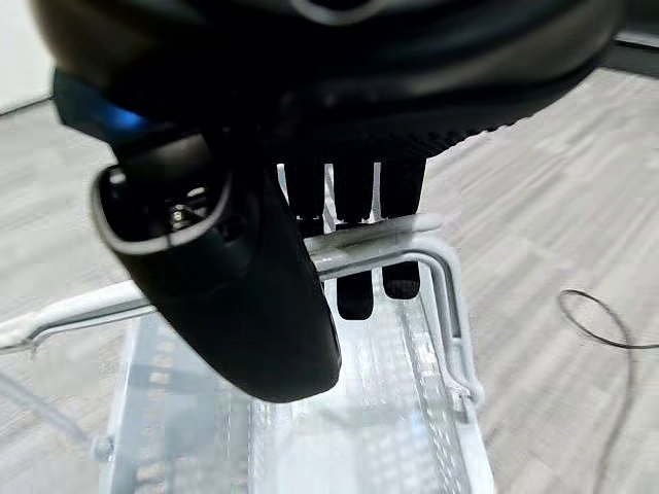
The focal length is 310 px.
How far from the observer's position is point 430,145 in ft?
0.241

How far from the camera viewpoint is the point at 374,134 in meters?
0.060

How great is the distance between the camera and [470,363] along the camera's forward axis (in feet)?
0.467

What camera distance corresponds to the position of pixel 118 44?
1.72 inches

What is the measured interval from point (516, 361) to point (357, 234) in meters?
0.725

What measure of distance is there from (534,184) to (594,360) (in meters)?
0.649

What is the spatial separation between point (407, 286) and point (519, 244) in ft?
3.026

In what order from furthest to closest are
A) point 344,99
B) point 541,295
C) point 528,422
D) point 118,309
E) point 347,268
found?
1. point 541,295
2. point 528,422
3. point 118,309
4. point 347,268
5. point 344,99

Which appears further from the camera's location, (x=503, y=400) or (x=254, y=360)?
(x=503, y=400)

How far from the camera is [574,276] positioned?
794mm

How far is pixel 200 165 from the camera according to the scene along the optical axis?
0.054 m

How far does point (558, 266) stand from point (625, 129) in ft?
2.932

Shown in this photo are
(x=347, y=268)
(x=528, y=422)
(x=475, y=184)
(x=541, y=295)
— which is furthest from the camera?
(x=475, y=184)

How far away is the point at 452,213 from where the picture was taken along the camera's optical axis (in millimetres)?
1024

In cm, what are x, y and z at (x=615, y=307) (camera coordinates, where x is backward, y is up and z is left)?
(-72.1, -11.7, -67.1)

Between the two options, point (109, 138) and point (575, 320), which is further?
point (575, 320)

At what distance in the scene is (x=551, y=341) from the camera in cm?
68.6

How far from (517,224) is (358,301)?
1000 millimetres

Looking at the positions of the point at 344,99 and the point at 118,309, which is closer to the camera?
the point at 344,99

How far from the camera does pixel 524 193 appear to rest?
1.046m

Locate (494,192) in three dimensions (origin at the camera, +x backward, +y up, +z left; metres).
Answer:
(-1.068, 0.221, -0.573)

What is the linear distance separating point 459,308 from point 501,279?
2.646ft

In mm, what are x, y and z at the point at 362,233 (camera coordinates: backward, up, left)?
(-102, 8, -11)
